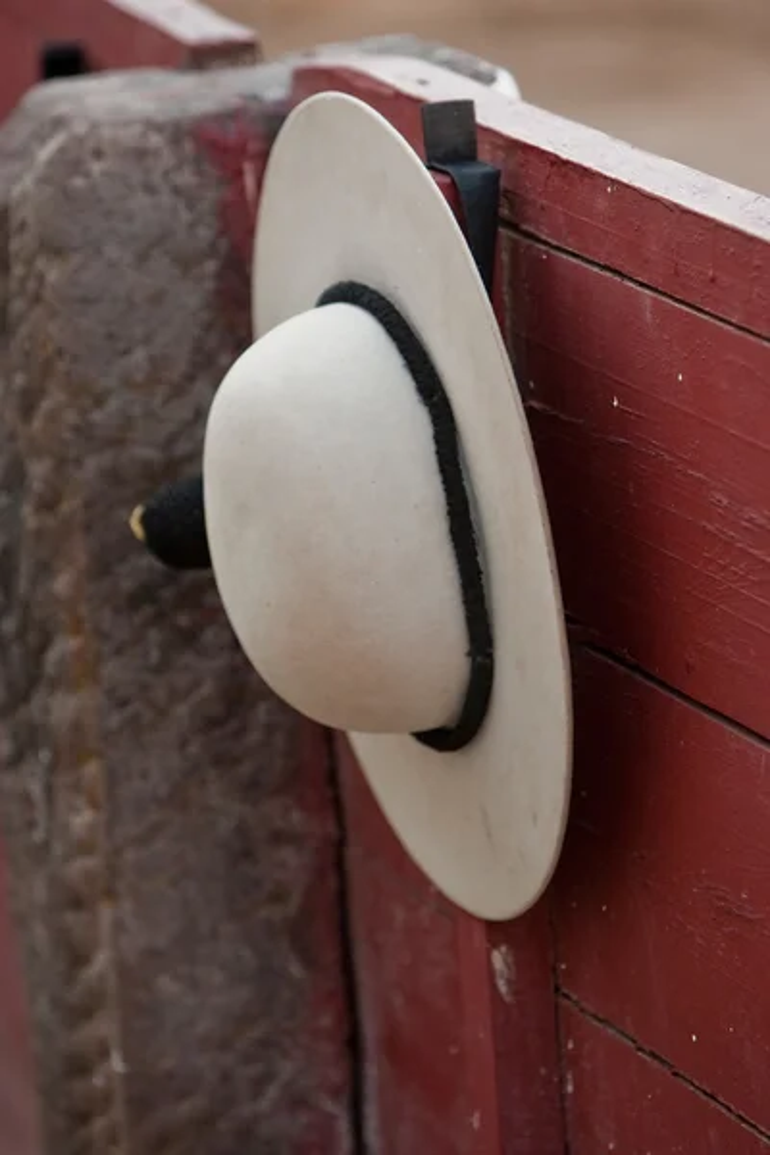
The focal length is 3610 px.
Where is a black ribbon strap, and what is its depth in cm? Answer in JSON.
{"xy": [453, 509], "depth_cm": 152.4}
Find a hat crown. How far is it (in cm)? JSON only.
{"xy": [335, 528], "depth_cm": 152.3}
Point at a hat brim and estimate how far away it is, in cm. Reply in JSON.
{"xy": [449, 307], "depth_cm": 149.9}
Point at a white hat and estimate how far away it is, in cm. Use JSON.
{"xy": [395, 511], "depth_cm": 151.8}
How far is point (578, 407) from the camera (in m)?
1.560
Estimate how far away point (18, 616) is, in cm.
191.2
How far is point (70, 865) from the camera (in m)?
1.907
